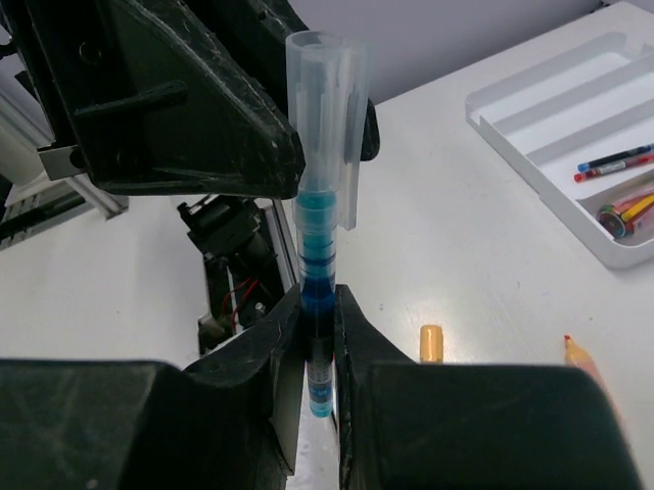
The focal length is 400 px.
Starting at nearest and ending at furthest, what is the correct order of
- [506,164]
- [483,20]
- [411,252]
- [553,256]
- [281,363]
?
[281,363], [553,256], [411,252], [506,164], [483,20]

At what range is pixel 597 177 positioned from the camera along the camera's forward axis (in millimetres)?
505

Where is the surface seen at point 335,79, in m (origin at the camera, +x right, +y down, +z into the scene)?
(0.000, -0.031, 0.076)

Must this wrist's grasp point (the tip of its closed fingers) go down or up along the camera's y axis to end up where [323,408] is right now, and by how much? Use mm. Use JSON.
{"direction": "down", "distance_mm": 45}

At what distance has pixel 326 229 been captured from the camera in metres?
0.096

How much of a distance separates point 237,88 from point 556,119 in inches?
24.74

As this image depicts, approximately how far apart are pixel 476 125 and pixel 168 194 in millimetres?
594

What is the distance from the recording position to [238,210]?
473 millimetres

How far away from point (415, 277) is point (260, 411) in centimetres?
45.2

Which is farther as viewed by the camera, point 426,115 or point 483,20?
point 483,20

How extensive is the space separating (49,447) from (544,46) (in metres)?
0.853

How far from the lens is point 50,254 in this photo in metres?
0.742

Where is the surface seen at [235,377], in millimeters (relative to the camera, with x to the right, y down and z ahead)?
(-17, 22, 66)

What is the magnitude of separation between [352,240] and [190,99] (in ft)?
1.575

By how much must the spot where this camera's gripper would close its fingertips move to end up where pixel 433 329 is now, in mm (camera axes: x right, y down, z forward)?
(114, 77, 294)

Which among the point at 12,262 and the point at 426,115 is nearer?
the point at 426,115

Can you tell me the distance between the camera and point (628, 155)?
1.654 feet

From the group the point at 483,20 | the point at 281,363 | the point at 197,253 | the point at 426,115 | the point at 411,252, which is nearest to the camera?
the point at 281,363

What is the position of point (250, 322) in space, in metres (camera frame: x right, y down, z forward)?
(-0.111, 0.104, 0.523)

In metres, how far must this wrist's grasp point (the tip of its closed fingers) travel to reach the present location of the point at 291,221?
0.472

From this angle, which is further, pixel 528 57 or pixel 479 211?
pixel 528 57

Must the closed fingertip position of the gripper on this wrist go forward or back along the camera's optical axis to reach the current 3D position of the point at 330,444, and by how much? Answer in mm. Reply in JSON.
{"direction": "forward", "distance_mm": 260}

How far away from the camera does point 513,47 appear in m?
0.724

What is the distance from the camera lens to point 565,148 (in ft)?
1.763

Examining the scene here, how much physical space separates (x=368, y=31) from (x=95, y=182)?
2.180 feet

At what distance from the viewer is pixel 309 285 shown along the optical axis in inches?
4.33

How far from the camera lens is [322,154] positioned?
86 millimetres
